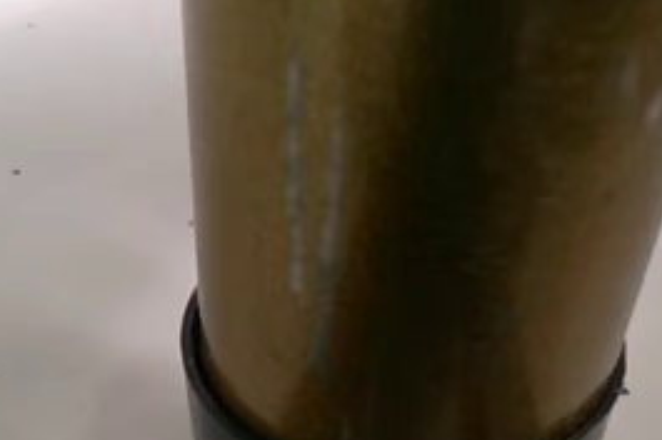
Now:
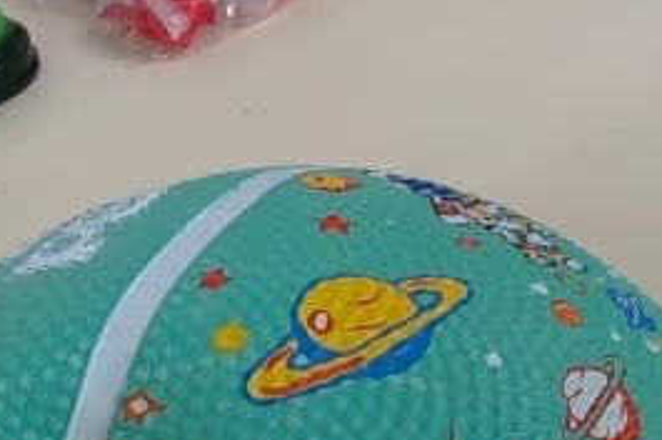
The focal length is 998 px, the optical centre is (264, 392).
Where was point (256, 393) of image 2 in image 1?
out of view
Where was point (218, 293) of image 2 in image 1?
out of view
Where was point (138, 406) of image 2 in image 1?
out of view
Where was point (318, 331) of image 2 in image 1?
out of view
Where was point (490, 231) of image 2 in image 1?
out of view
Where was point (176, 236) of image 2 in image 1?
out of view
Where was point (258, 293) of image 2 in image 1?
out of view
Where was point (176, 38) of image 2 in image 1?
out of view
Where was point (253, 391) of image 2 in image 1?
out of view
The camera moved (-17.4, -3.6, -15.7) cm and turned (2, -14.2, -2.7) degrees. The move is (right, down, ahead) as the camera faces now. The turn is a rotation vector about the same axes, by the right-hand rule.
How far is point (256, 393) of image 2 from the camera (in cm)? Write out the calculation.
In image 1: out of view, so can't triangulate
Depth by eye ~ 9.7 cm
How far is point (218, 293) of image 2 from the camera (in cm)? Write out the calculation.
In image 1: out of view, so can't triangulate
Depth by eye ~ 10.9 cm
